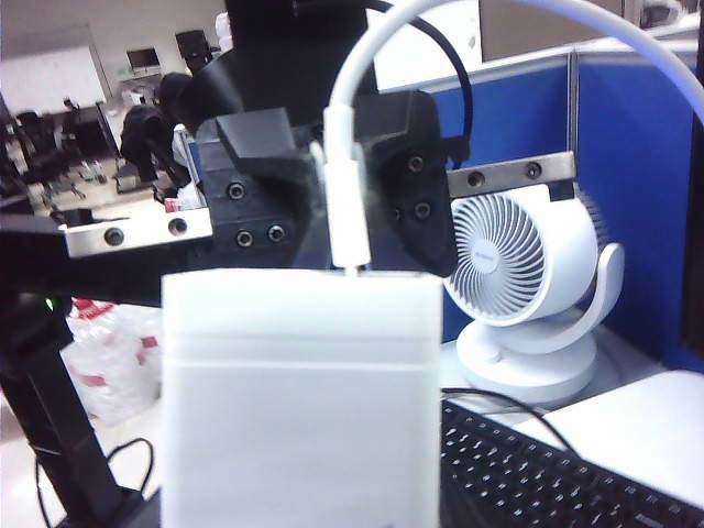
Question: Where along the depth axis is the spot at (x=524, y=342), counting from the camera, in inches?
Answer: 28.6 inches from the camera.

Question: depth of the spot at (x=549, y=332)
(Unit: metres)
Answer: The depth is 0.710 metres.

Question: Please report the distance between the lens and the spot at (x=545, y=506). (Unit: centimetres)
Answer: Roughly 50.9 centimetres.

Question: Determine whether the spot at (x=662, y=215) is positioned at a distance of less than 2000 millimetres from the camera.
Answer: Yes.

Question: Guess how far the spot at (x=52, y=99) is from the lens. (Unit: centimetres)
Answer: Estimated at 445.8 centimetres.

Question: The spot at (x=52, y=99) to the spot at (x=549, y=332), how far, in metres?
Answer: About 5.036 metres.

